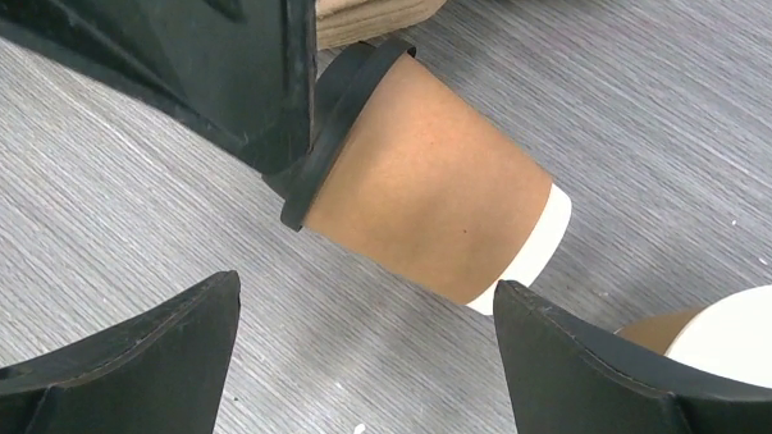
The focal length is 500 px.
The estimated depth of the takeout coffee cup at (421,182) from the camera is 173mm.
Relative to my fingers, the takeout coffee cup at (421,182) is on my right.
